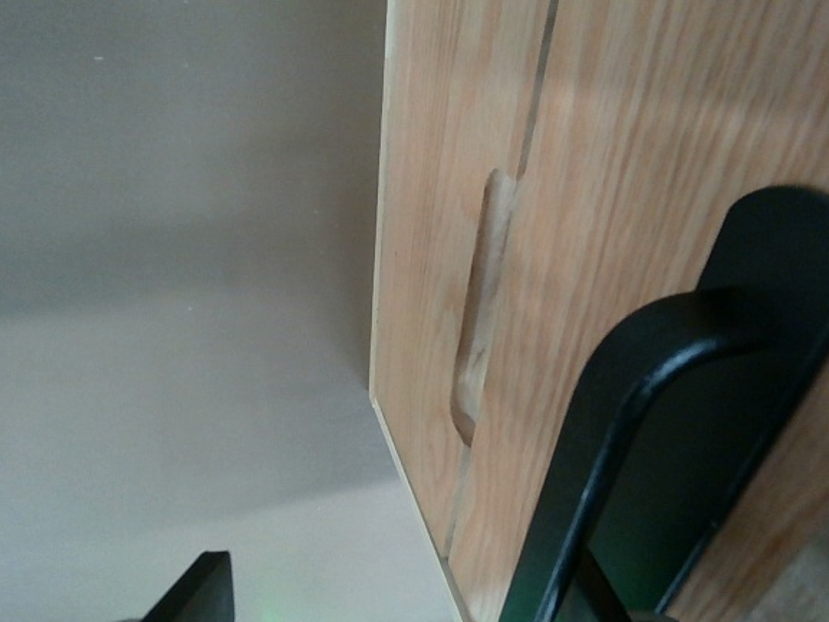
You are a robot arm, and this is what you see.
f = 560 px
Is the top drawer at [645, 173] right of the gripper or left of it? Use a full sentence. For alignment with the top drawer at [645, 173], the direction of travel is right.
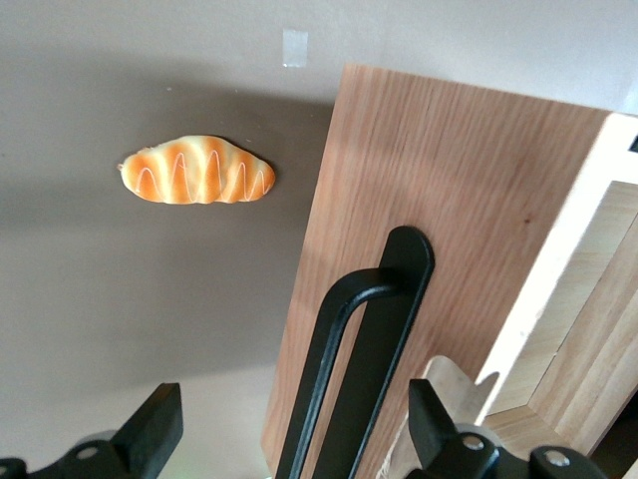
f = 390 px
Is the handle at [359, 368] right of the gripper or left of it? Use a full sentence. For alignment with the handle at [359, 368], the direction of travel is right.
